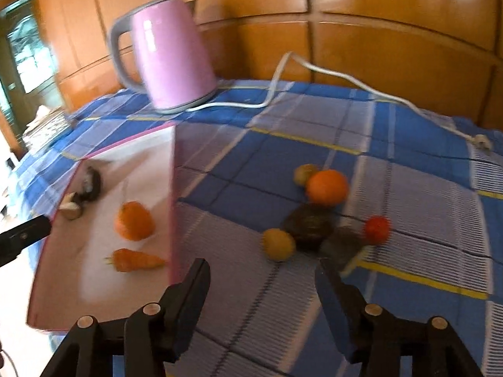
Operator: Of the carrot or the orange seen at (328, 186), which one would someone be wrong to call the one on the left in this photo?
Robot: the orange
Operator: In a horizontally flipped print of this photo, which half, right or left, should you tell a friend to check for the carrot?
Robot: right
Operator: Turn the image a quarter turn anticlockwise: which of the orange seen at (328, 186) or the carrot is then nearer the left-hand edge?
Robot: the orange
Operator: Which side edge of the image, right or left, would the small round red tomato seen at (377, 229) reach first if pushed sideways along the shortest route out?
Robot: right
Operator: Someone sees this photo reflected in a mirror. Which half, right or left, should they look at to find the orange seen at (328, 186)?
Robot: left
